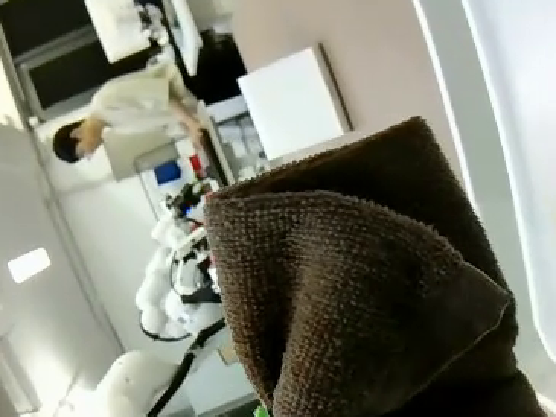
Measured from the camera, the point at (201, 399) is 6.36 metres away.
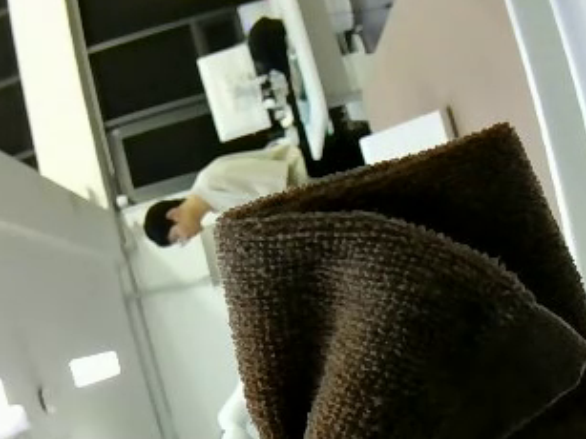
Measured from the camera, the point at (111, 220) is 6.64 metres away.
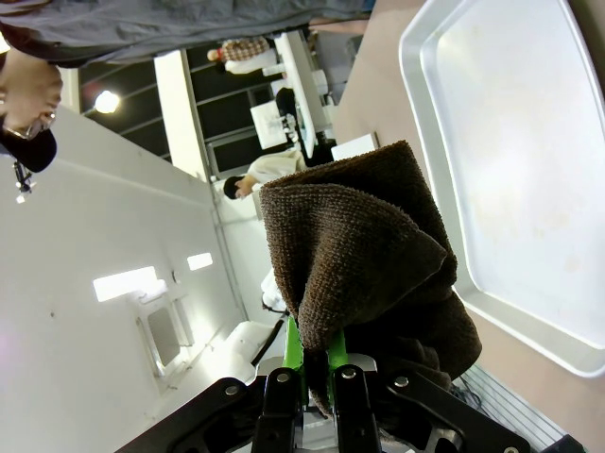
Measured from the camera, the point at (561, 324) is 0.25 metres away.
